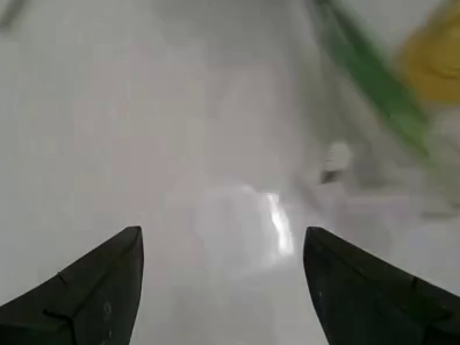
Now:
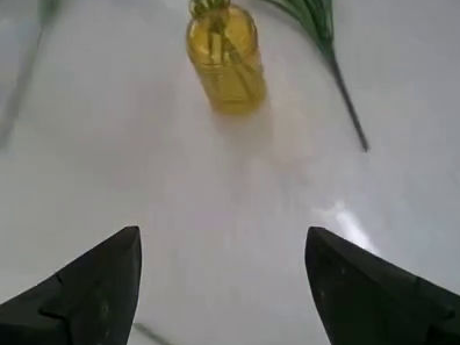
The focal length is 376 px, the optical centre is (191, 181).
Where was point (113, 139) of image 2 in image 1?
[230, 72]
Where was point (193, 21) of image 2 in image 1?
out of view
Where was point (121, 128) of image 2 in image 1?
[245, 57]
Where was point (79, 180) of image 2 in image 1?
[164, 126]
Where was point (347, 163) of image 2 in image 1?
out of view
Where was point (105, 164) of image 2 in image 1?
[214, 110]
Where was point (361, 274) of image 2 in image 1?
on the gripper
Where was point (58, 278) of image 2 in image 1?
on the gripper
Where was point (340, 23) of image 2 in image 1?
out of view
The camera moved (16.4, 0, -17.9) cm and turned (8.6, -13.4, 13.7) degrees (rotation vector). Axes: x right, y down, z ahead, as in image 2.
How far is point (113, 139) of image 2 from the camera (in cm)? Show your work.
Match in image 1: (230, 72)
Lens distortion: small
Corrected for the turn = (230, 72) rotated by (-8.6, 13.4, -13.7) degrees = (298, 111)
Disparity in x = 298 − 113 = 185 px
Pixels from centre = 298 − 191 = 107 px
Depth = (focal length × move right − pixels from centre × move ahead) ÷ disparity = (376 × 16.4 − 107 × (-17.9)) ÷ 185 = (6166.4 − (-1915.3)) ÷ 185 = 8081.7 ÷ 185 = 43.7 cm
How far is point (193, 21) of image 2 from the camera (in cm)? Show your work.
Match in image 1: out of view, so can't triangulate
Depth ≈ 33.2 cm
